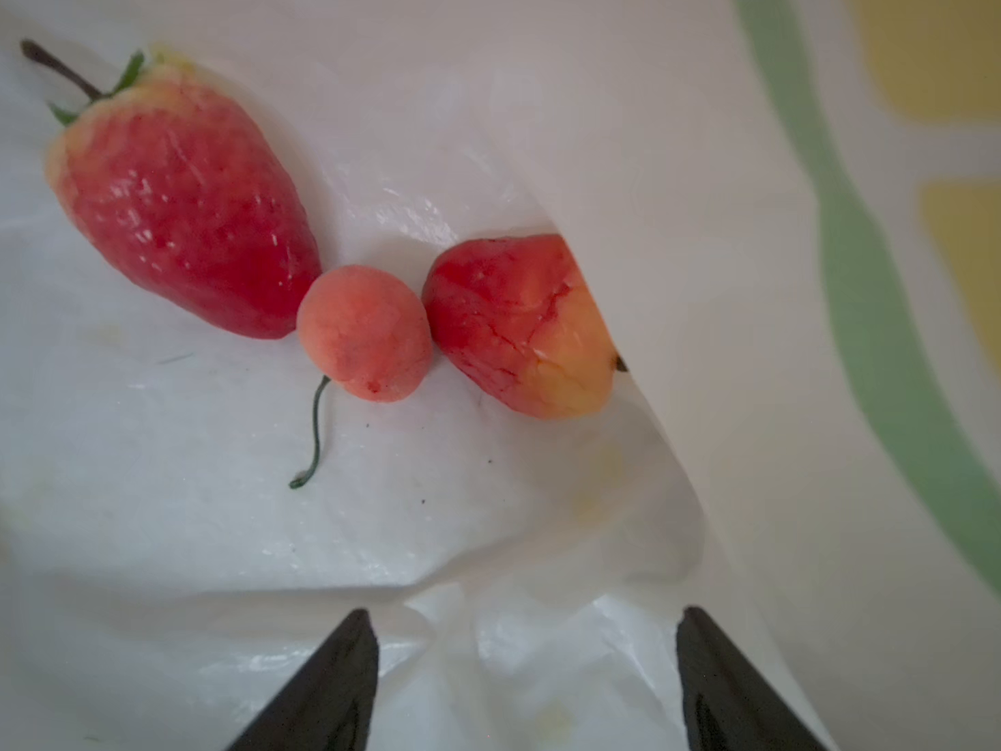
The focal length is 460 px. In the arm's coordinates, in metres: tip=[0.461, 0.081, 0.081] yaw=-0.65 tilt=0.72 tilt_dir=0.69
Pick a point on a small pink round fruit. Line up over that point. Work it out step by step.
Small pink round fruit: pixel (365, 334)
Spot straight below the gripper: (485, 578)
Error right in the picture ≈ -0.039 m
Error up in the picture ≈ 0.068 m
Picture right, in the arm's axes = (cos(yaw), sin(yaw)) = (cos(-0.65), sin(-0.65)) = (0.796, -0.605)
Picture up, in the arm's axes = (-sin(yaw), cos(yaw)) = (0.605, 0.796)
Move = error right · picture right + error up · picture up = -0.039 · (0.796, -0.605) + 0.068 · (0.605, 0.796) = (0.010, 0.078) m
Goal = tip + move = (0.461, 0.081) + (0.010, 0.078) = (0.471, 0.159) m
Length of the move = √(0.010² + 0.078²) = 0.079 m
Already lined up (within 0.02 m)? 0.079 ≥ 0.02, so no
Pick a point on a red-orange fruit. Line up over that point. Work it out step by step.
Red-orange fruit: pixel (517, 321)
Spot straight below the gripper: (485, 578)
Error right in the picture ≈ 0.005 m
Error up in the picture ≈ 0.076 m
Picture right, in the arm's axes = (cos(yaw), sin(yaw)) = (cos(-0.65), sin(-0.65)) = (0.796, -0.605)
Picture up, in the arm's axes = (-sin(yaw), cos(yaw)) = (0.605, 0.796)
Move = error right · picture right + error up · picture up = 0.005 · (0.796, -0.605) + 0.076 · (0.605, 0.796) = (0.050, 0.057) m
Goal = tip + move = (0.461, 0.081) + (0.050, 0.057) = (0.511, 0.138) m
Length of the move = √(0.050² + 0.057²) = 0.076 m
Already lined up (within 0.02 m)? 0.076 ≥ 0.02, so no
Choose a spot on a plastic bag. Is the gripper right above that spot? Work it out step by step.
Plastic bag: pixel (177, 542)
Spot straight below the gripper: (485, 578)
Error right in the picture ≈ -0.095 m
Error up in the picture ≈ 0.013 m
Picture right, in the arm's axes = (cos(yaw), sin(yaw)) = (cos(-0.65), sin(-0.65)) = (0.796, -0.605)
Picture up, in the arm's axes = (-sin(yaw), cos(yaw)) = (0.605, 0.796)
Move = error right · picture right + error up · picture up = -0.095 · (0.796, -0.605) + 0.013 · (0.605, 0.796) = (-0.068, 0.068) m
Goal = tip + move = (0.461, 0.081) + (-0.068, 0.068) = (0.393, 0.149) m
Length of the move = √((-0.068)² + 0.068²) = 0.096 m
Lined up (within 0.02 m)? 0.096 ≥ 0.02, so no
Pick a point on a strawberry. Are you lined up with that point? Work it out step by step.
Strawberry: pixel (184, 202)
Spot straight below the gripper: (485, 578)
Error right in the picture ≈ -0.090 m
Error up in the picture ≈ 0.101 m
Picture right, in the arm's axes = (cos(yaw), sin(yaw)) = (cos(-0.65), sin(-0.65)) = (0.796, -0.605)
Picture up, in the arm's axes = (-sin(yaw), cos(yaw)) = (0.605, 0.796)
Move = error right · picture right + error up · picture up = -0.090 · (0.796, -0.605) + 0.101 · (0.605, 0.796) = (-0.011, 0.135) m
Goal = tip + move = (0.461, 0.081) + (-0.011, 0.135) = (0.450, 0.216) m
Length of the move = √((-0.011)² + 0.135²) = 0.135 m
Lined up (within 0.02 m)? 0.135 ≥ 0.02, so no
